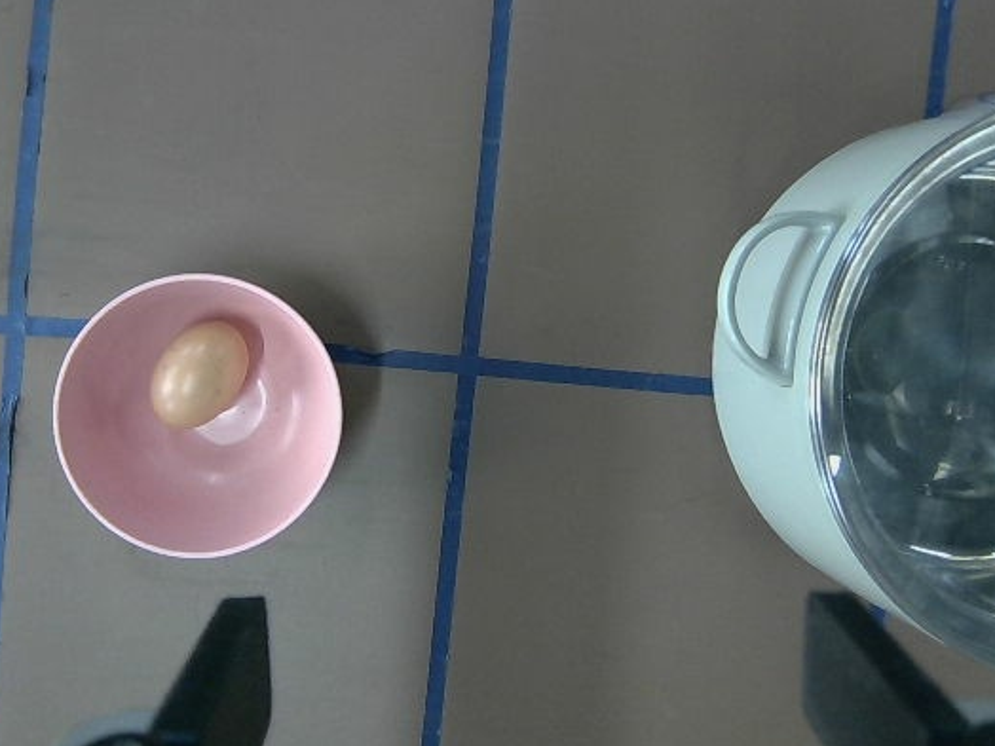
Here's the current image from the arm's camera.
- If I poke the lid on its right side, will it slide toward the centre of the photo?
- Yes
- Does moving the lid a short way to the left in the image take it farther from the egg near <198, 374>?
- No
